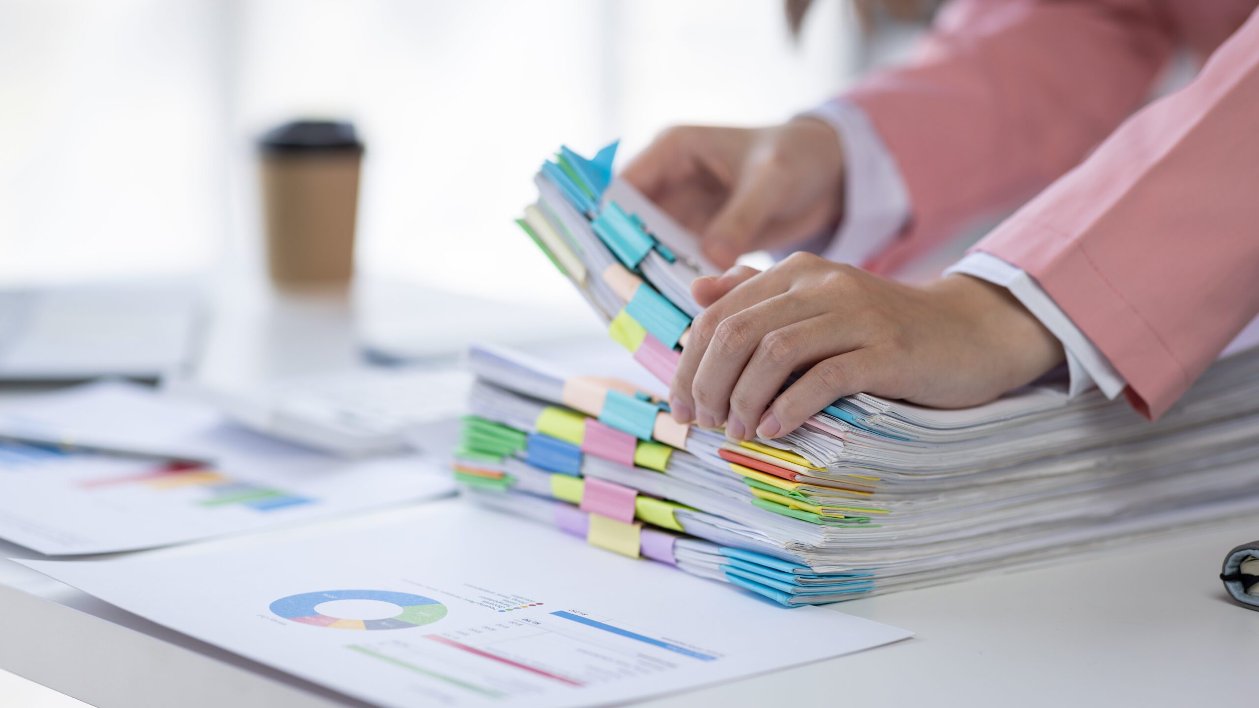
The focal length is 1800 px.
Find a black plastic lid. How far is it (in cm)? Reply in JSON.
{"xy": [311, 137], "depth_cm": 138.2}
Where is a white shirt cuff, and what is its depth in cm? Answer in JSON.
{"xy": [1053, 320], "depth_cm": 72.3}
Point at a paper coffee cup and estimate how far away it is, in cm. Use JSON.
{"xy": [310, 200], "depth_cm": 138.8}
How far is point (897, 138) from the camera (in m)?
0.964
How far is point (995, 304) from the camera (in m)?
0.727
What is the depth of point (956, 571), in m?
0.714
